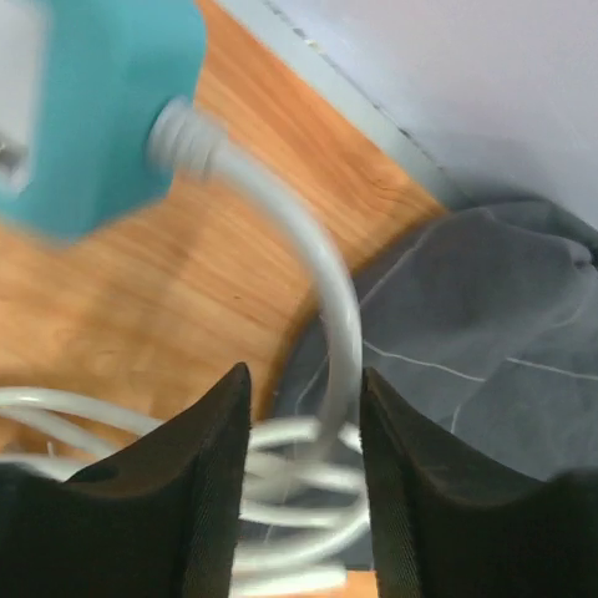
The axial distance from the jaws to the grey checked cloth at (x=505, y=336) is 6 centimetres.
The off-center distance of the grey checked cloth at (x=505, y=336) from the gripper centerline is 9 centimetres right.
